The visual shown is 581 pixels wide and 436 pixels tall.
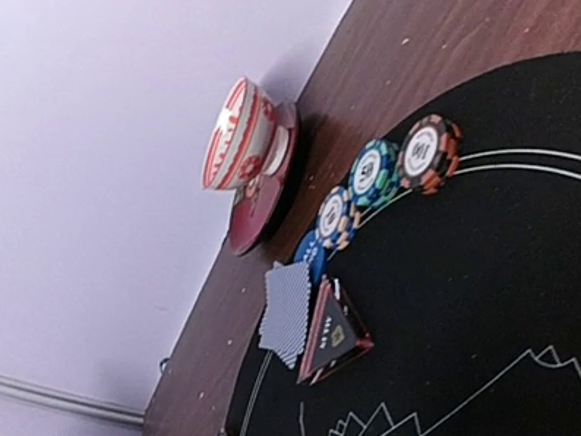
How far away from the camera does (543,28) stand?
196 millimetres

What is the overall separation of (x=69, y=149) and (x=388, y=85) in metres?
0.398

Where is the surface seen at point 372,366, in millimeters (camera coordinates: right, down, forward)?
(41, 75, 240)

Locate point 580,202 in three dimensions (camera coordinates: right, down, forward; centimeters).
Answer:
(10.1, -0.7, 15.3)

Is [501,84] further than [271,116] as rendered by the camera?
No

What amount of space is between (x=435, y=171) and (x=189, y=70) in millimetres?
362

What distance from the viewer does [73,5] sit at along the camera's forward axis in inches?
17.77

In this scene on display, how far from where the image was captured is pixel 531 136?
0.607ft

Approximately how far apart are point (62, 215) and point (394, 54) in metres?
0.472

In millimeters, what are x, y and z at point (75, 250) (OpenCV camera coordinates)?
(-296, 42, 639)

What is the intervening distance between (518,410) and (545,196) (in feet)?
0.260

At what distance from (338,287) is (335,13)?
0.322 metres

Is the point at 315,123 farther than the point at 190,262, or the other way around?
the point at 190,262

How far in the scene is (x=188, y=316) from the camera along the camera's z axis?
0.736 m

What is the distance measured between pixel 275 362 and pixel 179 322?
425 millimetres

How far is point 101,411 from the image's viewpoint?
0.848m

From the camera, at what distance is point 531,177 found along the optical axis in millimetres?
179

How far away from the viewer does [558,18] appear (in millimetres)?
189

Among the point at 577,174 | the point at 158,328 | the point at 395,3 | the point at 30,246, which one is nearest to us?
the point at 577,174

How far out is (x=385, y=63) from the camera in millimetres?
342

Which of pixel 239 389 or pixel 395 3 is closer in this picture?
pixel 395 3

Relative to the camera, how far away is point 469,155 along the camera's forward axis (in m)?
0.220

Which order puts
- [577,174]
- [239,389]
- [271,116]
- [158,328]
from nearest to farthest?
[577,174]
[239,389]
[271,116]
[158,328]
